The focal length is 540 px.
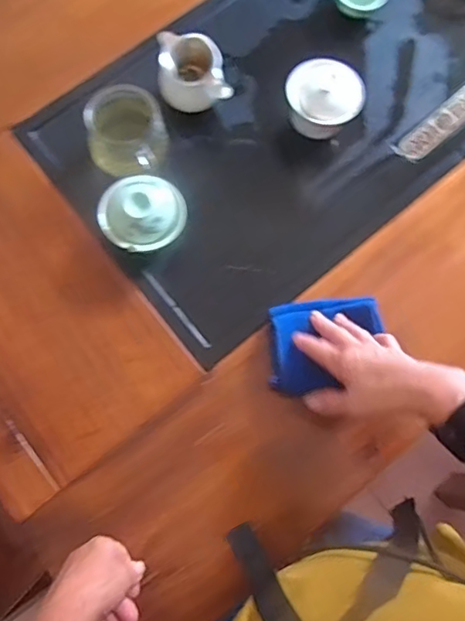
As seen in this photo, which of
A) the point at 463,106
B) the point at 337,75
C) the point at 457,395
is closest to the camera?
the point at 457,395

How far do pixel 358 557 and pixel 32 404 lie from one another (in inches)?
14.47

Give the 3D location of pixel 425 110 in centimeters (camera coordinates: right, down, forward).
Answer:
(25.0, -26.0, 71.0)

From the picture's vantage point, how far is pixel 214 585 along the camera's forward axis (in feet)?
1.87

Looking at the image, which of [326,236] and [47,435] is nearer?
[47,435]

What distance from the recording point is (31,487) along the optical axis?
0.56 metres

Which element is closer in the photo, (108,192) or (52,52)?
(108,192)

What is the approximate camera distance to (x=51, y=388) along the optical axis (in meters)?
0.59

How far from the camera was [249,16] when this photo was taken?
0.74m

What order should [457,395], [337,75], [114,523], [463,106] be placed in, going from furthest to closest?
[463,106] > [337,75] > [114,523] > [457,395]

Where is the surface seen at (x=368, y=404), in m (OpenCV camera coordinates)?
(0.122, 0.085, 0.489)

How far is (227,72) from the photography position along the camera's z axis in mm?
680

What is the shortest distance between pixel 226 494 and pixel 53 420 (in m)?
0.20

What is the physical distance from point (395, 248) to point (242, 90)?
0.28m

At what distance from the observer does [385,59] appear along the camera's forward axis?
2.371ft

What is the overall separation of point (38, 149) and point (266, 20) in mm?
359

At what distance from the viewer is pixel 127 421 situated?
59.1cm

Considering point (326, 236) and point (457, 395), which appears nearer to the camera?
point (457, 395)

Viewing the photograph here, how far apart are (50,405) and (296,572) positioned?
316mm

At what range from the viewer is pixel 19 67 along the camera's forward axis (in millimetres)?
703

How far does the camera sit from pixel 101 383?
1.953 ft

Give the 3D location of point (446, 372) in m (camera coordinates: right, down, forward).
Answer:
(0.180, 0.052, 0.463)

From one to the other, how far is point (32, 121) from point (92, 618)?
1.833ft
